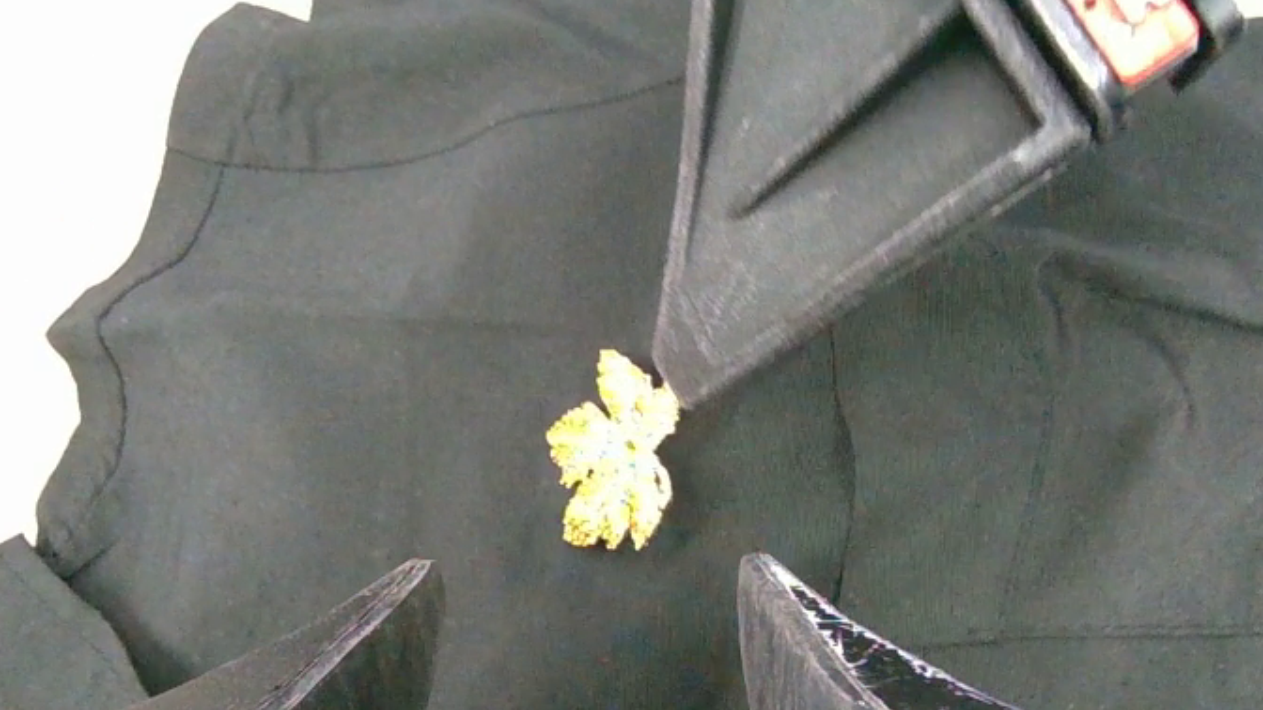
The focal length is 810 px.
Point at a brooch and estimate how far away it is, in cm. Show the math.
Position in the image: (613, 451)
Edge pixels: (601, 545), (619, 351)
Apparent span = sqrt((619 - 601)^2 + (545 - 351)^2) = 195 px
True span: about 4.3 cm
Distance from the camera = focal length * true span / apparent span = 810 * 4.3 / 195 = 17.9 cm
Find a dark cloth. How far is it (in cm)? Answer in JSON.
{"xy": [294, 395], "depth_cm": 19.3}
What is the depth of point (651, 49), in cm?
20.4
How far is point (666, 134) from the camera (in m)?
0.201
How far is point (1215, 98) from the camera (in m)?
0.178
